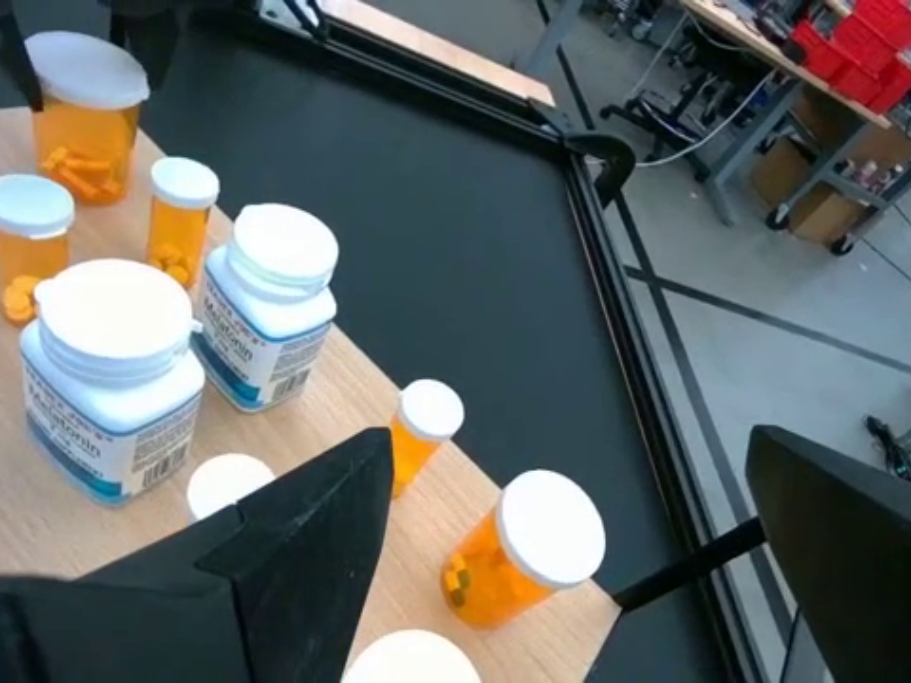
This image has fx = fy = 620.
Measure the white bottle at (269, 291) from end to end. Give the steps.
True span ≈ 9.0 cm
Edges: (252, 410), (282, 205)
Span in pixels = √((282 - 252)² + (410 - 205)²) = 207 px
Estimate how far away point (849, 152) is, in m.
3.310
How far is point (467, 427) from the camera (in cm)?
38.7
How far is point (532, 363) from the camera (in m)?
0.455
